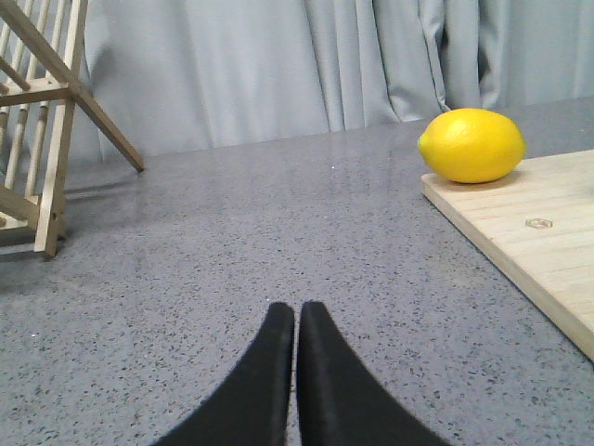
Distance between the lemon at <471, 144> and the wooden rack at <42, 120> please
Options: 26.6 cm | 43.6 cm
43.6 cm
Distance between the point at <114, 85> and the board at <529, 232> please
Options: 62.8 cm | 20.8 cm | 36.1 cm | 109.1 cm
62.8 cm
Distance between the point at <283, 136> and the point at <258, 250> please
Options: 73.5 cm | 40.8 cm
40.8 cm
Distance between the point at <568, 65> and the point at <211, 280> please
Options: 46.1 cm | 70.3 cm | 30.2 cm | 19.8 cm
70.3 cm
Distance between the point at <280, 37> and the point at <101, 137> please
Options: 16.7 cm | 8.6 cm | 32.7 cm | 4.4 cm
32.7 cm
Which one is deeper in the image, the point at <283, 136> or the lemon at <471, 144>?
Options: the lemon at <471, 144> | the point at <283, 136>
the point at <283, 136>
